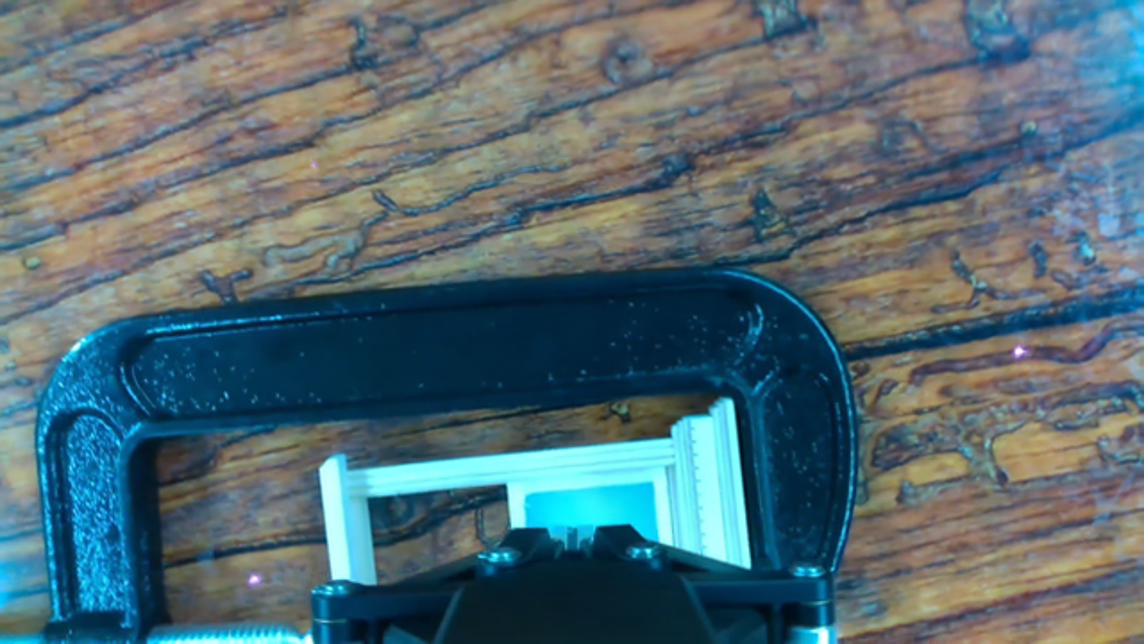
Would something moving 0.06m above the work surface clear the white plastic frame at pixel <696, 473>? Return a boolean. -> True
